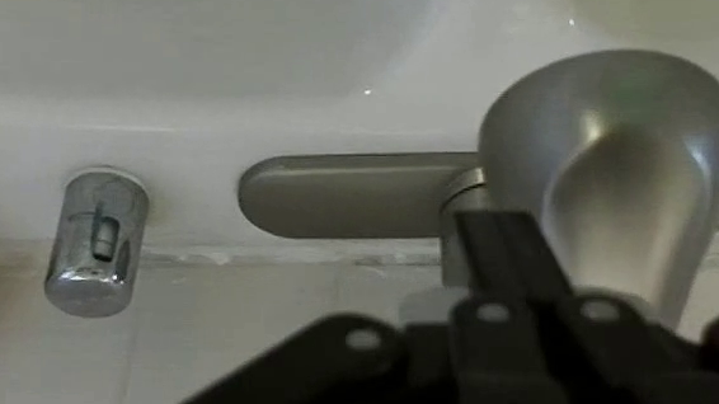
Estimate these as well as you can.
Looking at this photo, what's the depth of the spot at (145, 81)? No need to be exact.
Approximately 18 in.

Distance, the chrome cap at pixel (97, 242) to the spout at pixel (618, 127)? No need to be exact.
13 in or so.

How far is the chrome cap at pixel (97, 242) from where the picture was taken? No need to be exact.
18 in.

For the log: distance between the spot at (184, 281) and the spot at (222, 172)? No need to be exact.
4 in

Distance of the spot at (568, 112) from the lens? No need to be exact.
Looks like 7 in.

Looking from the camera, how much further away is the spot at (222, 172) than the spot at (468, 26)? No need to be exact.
Around 3 in deeper.

